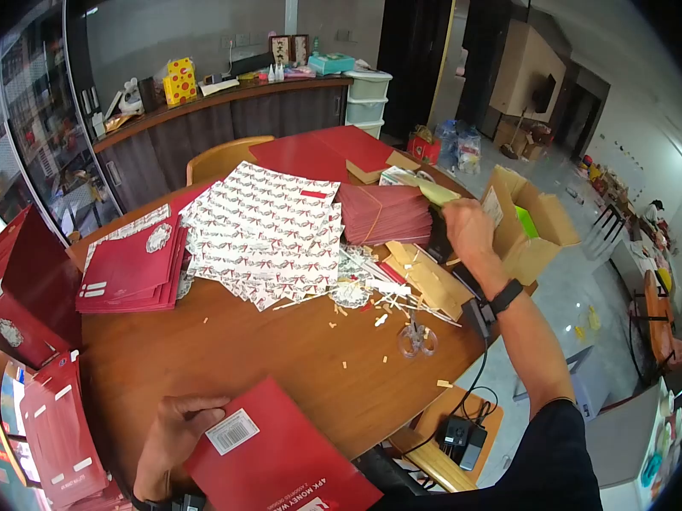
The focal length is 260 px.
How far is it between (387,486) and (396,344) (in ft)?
1.254

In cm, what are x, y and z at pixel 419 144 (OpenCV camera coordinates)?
(67.1, -94.5, 201.1)

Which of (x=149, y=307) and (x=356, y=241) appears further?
(x=356, y=241)

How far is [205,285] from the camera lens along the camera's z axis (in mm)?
425

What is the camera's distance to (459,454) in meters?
0.478

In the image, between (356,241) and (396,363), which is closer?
(396,363)

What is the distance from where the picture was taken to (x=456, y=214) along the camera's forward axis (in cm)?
40.8

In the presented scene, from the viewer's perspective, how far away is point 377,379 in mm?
354

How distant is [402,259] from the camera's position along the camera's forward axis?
1.639 feet

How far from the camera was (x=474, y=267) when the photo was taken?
0.382 metres

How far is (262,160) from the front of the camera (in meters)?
1.762

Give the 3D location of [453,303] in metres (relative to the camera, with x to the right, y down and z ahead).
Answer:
(0.207, 0.086, 0.444)

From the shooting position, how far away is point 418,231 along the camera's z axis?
1.695 ft

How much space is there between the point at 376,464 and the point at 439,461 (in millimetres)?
164

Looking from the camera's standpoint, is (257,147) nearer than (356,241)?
No

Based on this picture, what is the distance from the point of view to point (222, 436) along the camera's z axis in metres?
0.256

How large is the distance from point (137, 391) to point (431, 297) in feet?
1.757

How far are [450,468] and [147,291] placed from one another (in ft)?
2.162

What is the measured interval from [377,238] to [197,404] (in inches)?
16.34

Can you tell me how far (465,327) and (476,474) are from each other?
476 millimetres

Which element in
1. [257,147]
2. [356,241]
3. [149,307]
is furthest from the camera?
[257,147]

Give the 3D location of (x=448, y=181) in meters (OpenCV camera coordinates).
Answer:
(0.322, -0.222, 0.712)

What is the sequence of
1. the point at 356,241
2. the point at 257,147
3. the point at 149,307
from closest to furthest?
the point at 149,307, the point at 356,241, the point at 257,147
